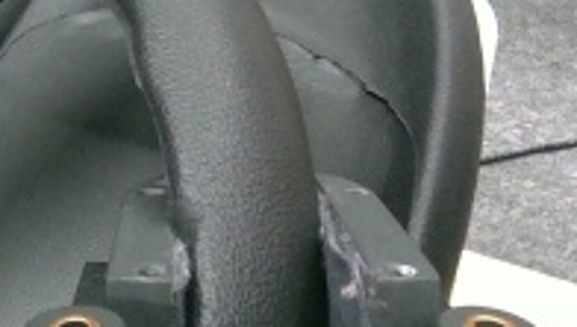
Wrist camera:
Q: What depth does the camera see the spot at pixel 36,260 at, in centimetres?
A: ~13.9 cm
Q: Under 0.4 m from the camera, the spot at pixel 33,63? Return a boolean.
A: true
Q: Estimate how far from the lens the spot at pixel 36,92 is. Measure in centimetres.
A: ~16.3 cm
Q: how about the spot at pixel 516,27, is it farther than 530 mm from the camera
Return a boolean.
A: true
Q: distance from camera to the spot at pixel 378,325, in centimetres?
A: ~7.5 cm
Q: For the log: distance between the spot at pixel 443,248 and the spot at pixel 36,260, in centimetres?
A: ~8.7 cm
